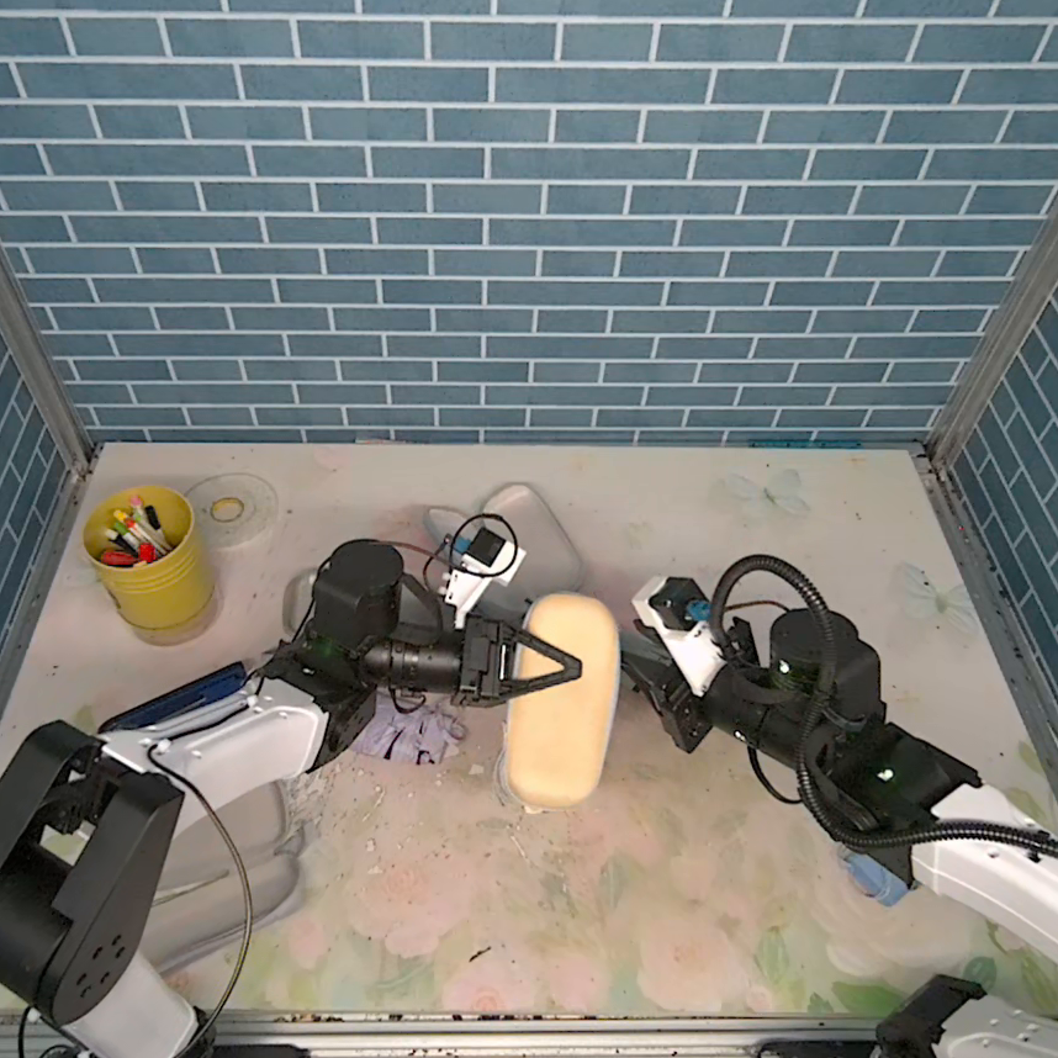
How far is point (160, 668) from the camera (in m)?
1.022
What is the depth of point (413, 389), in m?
1.200
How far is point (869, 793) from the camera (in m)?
0.587
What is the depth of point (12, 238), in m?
1.022
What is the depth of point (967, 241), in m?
1.037
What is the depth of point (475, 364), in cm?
116.5
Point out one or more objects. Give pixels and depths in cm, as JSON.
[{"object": "clear tape roll", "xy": [229, 511], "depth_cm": 116.8}]
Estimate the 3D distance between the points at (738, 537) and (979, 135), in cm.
50.8
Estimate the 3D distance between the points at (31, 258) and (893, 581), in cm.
109.3
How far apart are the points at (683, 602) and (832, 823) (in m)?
0.174
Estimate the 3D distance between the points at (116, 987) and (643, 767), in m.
0.582
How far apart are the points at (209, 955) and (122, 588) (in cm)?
37.0
